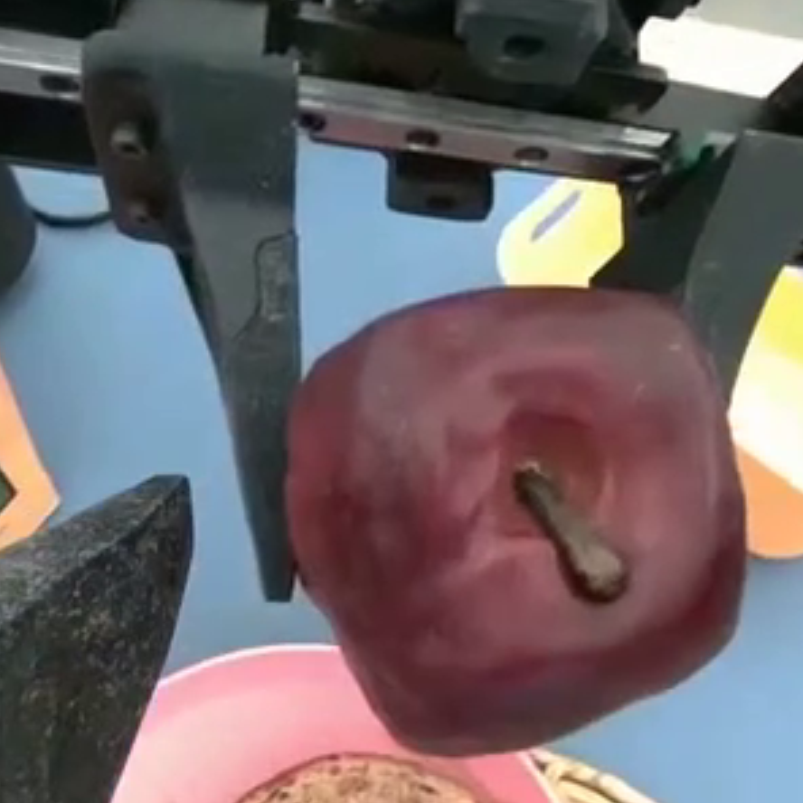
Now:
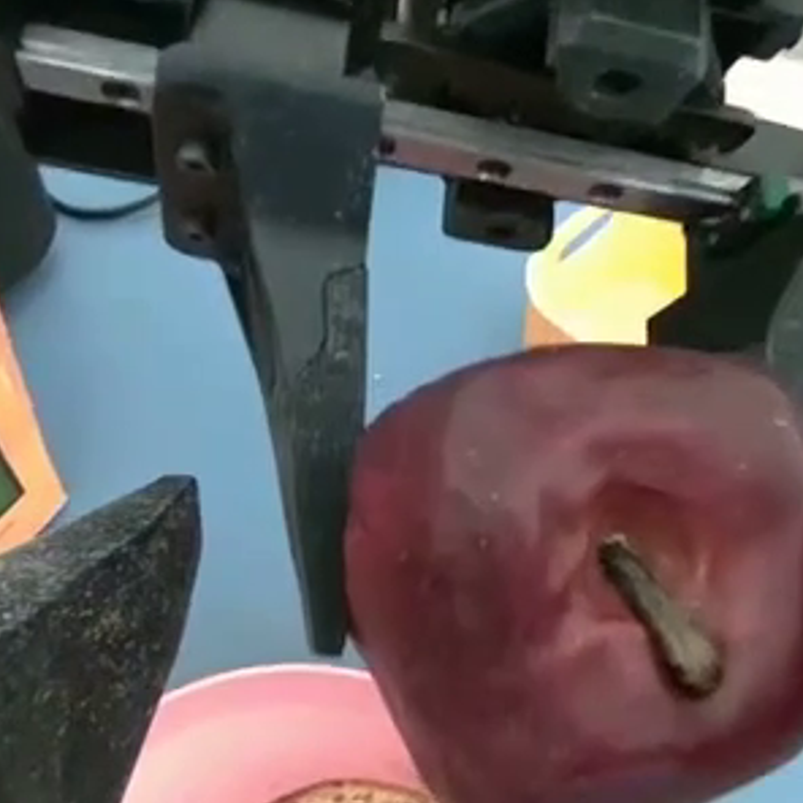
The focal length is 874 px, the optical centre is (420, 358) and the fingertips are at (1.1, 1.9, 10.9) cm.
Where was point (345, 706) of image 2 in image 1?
[336, 682]
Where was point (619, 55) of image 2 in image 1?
[521, 19]
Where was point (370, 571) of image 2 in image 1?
[302, 507]
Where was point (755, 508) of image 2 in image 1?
[654, 427]
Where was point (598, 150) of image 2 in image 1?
[522, 115]
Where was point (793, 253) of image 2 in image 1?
[706, 200]
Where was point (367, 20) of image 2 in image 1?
[286, 1]
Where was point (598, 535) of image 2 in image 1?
[511, 462]
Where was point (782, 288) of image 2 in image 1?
[698, 233]
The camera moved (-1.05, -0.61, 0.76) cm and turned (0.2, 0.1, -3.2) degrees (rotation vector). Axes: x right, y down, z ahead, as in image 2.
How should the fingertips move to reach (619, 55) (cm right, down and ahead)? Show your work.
In image 1: (521, 19)
Lens distortion: small
Corrected for the turn = (521, 19) rotated by (-0.2, -0.1, 3.2) degrees = (538, 29)
Disparity in x = 538 - 619 = -81 px
Pixels from centre = 538 - 420 = 118 px
Depth = (focal length * move right - pixels from centre * move ahead) / disparity = (874 * (-1.05) - 118 * 0.76) / (-81) = (-917.7 - 89.68) / (-81) = -1007.38 / (-81) = 12.4 cm
Right of the camera = (x - centre x) * depth / focal length = (619 - 420) * 12.4 / 874 = 2.8 cm
Down from the camera = (y - centre y) * depth / focal length = (55 - 358) * 12.4 / 874 = -4.3 cm
From the fingertips = (right, down, depth) - fingertips = (2.8, -4.3, 12.4) - (1.1, 1.9, 10.9) = (1.7, -6.2, 1.5) cm
Between the fingers? no
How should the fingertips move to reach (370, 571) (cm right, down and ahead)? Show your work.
In image 1: (302, 507)
Lens distortion: small
Corrected for the turn = (302, 507) rotated by (-0.2, -0.1, 3.2) degrees = (292, 503)
Disparity in x = 292 - 370 = -78 px
Pixels from centre = 292 - 420 = -128 px
Depth = (focal length * move right - pixels from centre * move ahead) / disparity = (874 * (-1.05) - (-128) * 0.76) / (-78) = (-917.7 - (-97.28)) / (-78) = -820.42 / (-78) = 10.5 cm
Right of the camera = (x - centre x) * depth / focal length = (370 - 420) * 10.5 / 874 = -0.6 cm
Down from the camera = (y - centre y) * depth / focal length = (571 - 358) * 10.5 / 874 = 2.6 cm
From the fingertips = (right, down, depth) - fingertips = (-0.6, 2.6, 10.5) - (1.1, 1.9, 10.9) = (-1.7, 0.7, -0.4) cm
Between the fingers? yes
